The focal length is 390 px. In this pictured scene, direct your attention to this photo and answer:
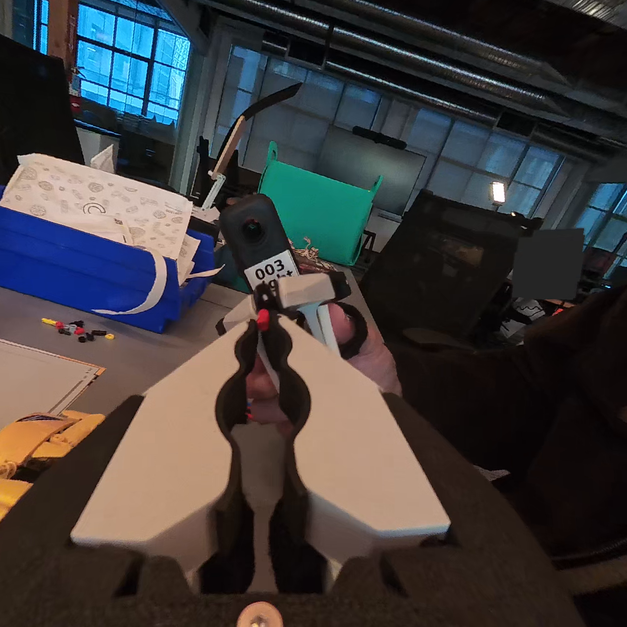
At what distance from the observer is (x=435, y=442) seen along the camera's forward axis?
0.274 feet

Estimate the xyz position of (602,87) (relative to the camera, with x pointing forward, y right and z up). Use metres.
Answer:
(5.038, 3.129, 2.435)

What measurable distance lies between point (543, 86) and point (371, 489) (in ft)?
20.932

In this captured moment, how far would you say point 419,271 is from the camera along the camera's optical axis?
4.425 feet

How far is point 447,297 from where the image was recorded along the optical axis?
1247 mm

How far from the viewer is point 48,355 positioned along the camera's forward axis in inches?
14.04

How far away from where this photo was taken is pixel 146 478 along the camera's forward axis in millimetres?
67

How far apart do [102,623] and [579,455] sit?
0.392 metres

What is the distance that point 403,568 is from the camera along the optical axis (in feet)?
0.191

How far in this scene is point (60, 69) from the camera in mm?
1357

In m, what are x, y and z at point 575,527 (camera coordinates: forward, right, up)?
(0.320, 0.207, -0.174)

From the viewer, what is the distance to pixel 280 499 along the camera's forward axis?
29.0 centimetres

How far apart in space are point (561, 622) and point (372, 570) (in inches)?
1.01

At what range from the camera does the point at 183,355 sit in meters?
0.451

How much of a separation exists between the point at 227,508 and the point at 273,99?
1.656 m

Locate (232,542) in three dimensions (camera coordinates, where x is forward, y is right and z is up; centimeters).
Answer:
(23.0, -5.2, -14.8)

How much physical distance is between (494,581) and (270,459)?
11.62 inches
